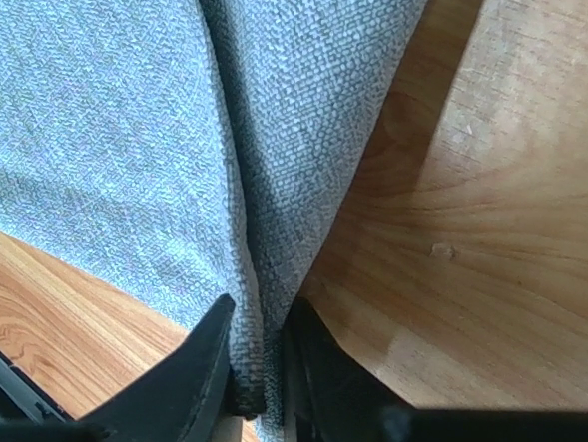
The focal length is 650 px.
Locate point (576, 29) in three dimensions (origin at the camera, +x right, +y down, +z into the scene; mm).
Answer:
(44, -29, 102)

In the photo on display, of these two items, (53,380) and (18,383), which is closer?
(53,380)

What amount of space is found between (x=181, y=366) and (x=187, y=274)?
6.6 centimetres

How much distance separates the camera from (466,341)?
132mm

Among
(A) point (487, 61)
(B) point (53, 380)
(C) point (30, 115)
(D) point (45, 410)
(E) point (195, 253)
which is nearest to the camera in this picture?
(A) point (487, 61)

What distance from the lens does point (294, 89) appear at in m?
0.12

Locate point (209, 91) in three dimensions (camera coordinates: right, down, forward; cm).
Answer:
(-1.8, -2.8, 13.9)

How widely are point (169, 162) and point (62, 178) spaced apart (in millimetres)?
43

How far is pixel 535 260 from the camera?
118 millimetres

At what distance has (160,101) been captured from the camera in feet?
0.50

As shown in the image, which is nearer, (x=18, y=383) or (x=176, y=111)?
(x=176, y=111)

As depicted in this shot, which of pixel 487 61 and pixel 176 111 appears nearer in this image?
pixel 487 61

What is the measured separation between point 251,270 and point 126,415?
0.06m

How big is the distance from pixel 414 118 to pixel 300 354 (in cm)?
4.9

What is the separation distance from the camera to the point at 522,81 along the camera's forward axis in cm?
10.9

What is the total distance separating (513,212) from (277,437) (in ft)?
0.24

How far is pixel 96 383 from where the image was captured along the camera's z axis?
0.736 ft

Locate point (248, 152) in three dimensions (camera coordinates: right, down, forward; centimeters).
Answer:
(-1.0, -1.4, 13.5)

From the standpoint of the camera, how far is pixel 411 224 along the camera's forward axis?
0.13 m

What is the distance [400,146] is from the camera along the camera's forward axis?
0.413 feet

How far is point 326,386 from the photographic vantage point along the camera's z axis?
91mm

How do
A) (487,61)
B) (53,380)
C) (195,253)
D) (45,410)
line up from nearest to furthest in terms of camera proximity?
(487,61), (195,253), (53,380), (45,410)
